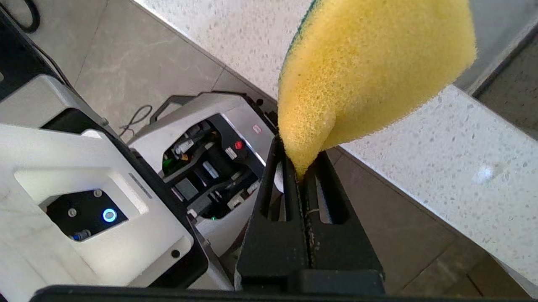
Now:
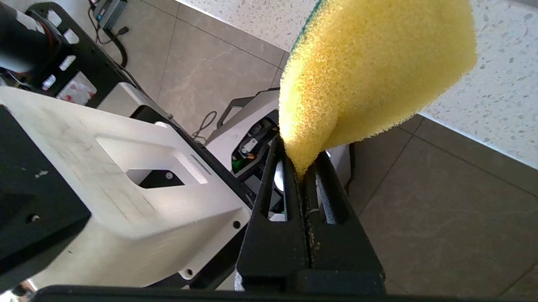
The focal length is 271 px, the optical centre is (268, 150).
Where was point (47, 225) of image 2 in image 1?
out of view
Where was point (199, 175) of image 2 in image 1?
[138, 202]
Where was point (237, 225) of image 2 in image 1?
[176, 255]
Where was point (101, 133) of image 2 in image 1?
[22, 166]
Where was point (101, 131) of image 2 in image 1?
[21, 162]
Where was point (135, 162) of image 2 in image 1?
[61, 188]
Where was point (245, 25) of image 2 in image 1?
[214, 49]
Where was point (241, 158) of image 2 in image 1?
[174, 158]
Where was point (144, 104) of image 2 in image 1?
[73, 106]
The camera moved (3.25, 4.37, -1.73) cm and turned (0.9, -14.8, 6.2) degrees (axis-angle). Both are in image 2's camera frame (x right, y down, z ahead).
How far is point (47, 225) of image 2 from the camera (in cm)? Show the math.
In image 1: out of view, so can't triangulate
Estimated depth ~ 13.8 cm
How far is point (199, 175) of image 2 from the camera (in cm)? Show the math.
In image 1: (138, 202)
Lens distortion: small
With the camera's turn undone = (138, 202) rotated by (-0.9, 14.8, -6.2) degrees = (222, 211)
Parallax in y = 211 - 175 = 36 px
Pixels from centre = 211 - 150 = 61 px
Depth = (focal length * move down - pixels from centre * move ahead) / parallax = (271 * 4.37 - 61 * (-1.73)) / 36 = (1184.27 - (-105.53)) / 36 = 1289.8 / 36 = 35.8 cm
